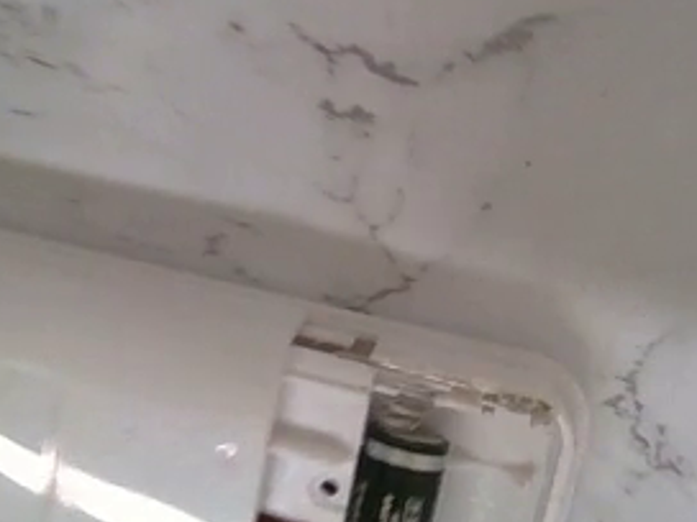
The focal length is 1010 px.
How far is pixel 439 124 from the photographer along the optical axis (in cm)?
12.4

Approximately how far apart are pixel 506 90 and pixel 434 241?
0.067 feet

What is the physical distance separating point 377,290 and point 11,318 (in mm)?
46

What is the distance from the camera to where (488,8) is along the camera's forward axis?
120mm

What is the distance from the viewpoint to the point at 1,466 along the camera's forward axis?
0.125m

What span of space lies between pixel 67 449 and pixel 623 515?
0.071 metres

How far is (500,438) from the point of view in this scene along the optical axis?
12.0 centimetres

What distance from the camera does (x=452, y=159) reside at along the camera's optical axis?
0.125 metres

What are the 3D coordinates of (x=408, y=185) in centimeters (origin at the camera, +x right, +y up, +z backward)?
(0.7, 0.9, -12.6)

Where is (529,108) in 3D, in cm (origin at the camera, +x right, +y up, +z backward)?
(2.1, 1.8, -12.2)

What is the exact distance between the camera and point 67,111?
13.1cm

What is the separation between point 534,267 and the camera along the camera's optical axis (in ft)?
0.415

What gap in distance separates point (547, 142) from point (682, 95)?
16 mm

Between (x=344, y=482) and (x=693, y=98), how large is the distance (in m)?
0.061

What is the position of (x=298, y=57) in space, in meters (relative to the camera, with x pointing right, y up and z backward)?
(-0.006, 0.025, -0.125)

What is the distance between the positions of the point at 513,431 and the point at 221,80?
0.184 feet

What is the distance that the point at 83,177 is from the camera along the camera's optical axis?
0.133 meters

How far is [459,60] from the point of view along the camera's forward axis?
4.81 inches
